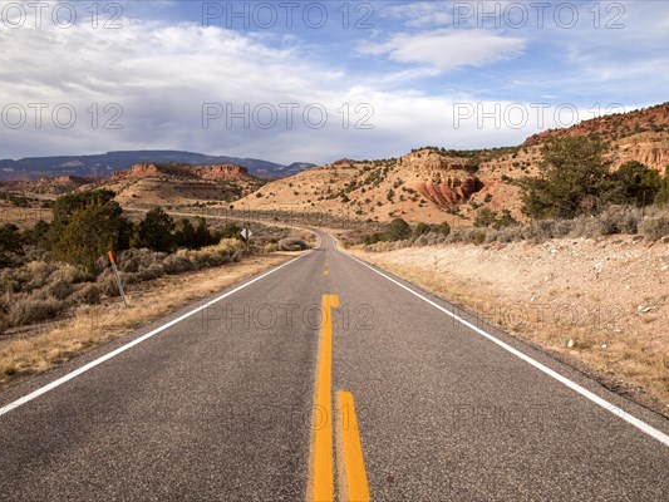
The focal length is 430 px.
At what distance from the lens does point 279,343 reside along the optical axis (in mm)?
7020

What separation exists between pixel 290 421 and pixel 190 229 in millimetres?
35691

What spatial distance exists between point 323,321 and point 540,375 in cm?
437

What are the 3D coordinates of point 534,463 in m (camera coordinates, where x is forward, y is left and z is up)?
(3.33, -1.53, -1.64)

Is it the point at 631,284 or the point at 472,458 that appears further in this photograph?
the point at 631,284

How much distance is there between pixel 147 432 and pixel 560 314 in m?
9.24

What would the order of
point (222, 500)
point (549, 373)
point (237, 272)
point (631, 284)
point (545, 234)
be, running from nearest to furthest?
point (222, 500) → point (549, 373) → point (631, 284) → point (545, 234) → point (237, 272)

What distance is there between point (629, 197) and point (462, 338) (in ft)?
87.3

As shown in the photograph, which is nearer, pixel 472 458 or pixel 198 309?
pixel 472 458

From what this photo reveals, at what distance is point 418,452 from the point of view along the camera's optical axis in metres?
3.45

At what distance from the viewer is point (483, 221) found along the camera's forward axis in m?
56.4

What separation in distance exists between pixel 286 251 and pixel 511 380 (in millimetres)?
43460

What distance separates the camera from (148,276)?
1871cm

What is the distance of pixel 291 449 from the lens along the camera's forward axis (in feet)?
11.4

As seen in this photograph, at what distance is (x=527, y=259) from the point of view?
15.5 meters

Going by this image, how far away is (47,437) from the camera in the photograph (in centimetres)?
369

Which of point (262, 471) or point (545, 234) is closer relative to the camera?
point (262, 471)

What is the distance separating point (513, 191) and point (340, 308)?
71.5 m

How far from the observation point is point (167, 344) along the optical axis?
699 cm

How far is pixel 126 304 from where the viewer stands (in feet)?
37.4

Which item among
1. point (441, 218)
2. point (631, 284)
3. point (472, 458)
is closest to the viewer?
point (472, 458)

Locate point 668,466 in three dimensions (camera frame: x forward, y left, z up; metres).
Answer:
(3.33, -2.55, -1.64)

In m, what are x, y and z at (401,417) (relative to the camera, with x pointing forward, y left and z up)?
(4.12, -0.63, -1.59)
